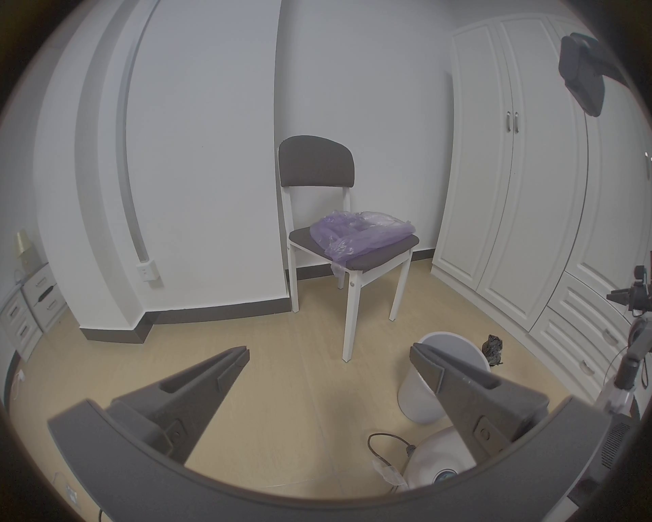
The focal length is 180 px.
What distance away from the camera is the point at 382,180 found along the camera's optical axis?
1.03 m

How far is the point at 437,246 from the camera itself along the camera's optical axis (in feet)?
3.70

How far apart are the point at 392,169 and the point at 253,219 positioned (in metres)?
0.91

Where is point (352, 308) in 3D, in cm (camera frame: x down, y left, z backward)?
(13.6, -8.2, -50.1)

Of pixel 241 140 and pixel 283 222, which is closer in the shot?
pixel 241 140

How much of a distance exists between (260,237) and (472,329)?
113.4 centimetres

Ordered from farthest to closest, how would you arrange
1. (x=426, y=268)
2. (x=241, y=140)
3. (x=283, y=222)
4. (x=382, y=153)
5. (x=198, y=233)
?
1. (x=426, y=268)
2. (x=382, y=153)
3. (x=283, y=222)
4. (x=198, y=233)
5. (x=241, y=140)

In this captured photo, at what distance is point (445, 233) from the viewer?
103.9 centimetres

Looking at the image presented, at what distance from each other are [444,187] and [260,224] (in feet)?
4.58

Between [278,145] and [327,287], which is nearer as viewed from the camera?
[278,145]

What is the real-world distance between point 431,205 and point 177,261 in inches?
65.36

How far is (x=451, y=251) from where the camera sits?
1014 mm

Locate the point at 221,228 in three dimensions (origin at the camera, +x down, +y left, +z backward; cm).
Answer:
(-13.1, 41.3, -63.0)

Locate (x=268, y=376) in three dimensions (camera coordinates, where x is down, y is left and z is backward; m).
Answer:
(0.421, 0.207, -0.560)

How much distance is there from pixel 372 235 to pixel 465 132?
1006 millimetres

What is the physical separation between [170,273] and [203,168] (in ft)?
1.58

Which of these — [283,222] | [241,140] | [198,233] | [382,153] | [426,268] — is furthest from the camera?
[426,268]

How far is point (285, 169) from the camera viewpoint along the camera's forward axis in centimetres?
57.7

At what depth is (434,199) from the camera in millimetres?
1211

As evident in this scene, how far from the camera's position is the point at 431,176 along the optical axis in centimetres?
110.8

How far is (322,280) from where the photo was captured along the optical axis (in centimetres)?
114.9

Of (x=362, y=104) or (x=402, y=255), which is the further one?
(x=362, y=104)

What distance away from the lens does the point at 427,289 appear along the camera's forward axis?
1.05m
